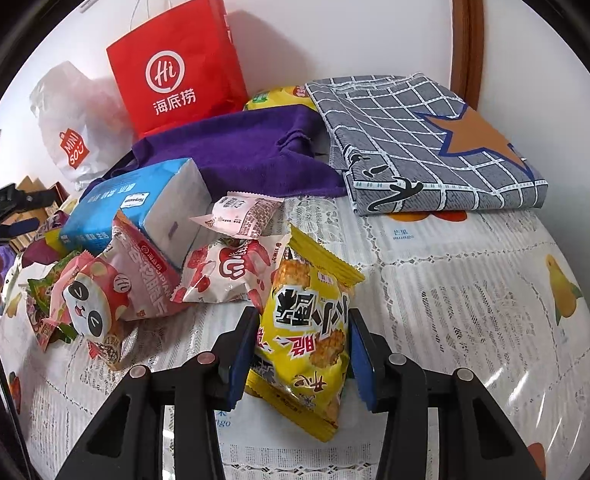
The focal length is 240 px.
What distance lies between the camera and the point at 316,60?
0.369 meters

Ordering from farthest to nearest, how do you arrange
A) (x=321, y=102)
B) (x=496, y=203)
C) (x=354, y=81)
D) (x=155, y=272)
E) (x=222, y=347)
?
(x=354, y=81) > (x=321, y=102) > (x=496, y=203) > (x=155, y=272) > (x=222, y=347)

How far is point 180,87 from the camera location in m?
0.309

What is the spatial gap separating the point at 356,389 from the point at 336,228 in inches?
4.53

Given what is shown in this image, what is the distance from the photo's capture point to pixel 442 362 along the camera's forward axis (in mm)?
95

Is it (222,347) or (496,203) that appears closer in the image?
(222,347)

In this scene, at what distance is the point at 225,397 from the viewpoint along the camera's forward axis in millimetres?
58

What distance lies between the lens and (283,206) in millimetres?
204

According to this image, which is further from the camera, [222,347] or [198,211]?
[198,211]

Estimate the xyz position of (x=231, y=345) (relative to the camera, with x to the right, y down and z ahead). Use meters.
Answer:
(-0.024, 0.039, 0.080)

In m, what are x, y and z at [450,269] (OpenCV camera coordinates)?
(0.107, 0.019, 0.136)

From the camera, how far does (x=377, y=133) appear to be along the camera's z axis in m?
0.222

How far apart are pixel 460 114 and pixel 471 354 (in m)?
0.343

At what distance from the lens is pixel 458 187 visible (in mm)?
157

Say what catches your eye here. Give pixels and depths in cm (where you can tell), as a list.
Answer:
- folded grey checked fabric (423, 143): 22.6 cm
- pink panda-face bag (109, 295): 9.5 cm
- white-and-red strawberry-print pouch (224, 276): 12.3 cm
- blue-and-white soft tissue pack (144, 211): 13.4 cm
- purple knitted cloth (243, 154): 28.6 cm
- red paper carrier bag (179, 66)

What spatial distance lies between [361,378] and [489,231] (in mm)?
176

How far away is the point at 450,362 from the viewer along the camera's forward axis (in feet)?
0.307
